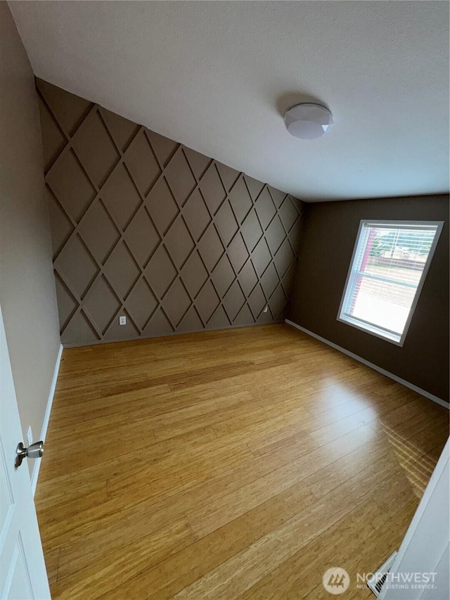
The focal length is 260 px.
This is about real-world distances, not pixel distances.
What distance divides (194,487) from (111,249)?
8.07ft

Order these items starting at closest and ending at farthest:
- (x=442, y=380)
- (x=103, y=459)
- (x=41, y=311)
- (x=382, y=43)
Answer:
(x=382, y=43) < (x=103, y=459) < (x=41, y=311) < (x=442, y=380)

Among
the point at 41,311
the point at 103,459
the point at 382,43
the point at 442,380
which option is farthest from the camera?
the point at 442,380

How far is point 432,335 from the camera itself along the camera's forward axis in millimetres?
2740

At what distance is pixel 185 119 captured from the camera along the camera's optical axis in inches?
96.3

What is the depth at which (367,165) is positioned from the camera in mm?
2379

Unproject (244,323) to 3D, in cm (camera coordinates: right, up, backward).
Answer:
(32, -39, -422)

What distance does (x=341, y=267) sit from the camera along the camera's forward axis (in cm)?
365

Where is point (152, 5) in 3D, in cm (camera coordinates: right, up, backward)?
(-39, 156, -136)

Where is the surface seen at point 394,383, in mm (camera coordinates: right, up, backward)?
(1976, -974, -2984)

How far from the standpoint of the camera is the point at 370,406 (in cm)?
252

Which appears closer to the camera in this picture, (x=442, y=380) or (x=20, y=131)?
(x=20, y=131)

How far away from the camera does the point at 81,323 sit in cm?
299

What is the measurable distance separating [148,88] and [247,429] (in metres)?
2.87

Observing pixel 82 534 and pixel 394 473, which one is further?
pixel 394 473

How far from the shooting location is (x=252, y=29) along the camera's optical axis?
1.33 metres

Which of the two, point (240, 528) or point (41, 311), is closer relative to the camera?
point (240, 528)

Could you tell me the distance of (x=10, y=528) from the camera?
2.13 feet

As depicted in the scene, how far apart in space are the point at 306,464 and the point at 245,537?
662mm

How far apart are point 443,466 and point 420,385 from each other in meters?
2.70

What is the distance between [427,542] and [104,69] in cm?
318

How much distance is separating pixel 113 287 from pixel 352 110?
2.78 meters

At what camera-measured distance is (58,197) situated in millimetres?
2568
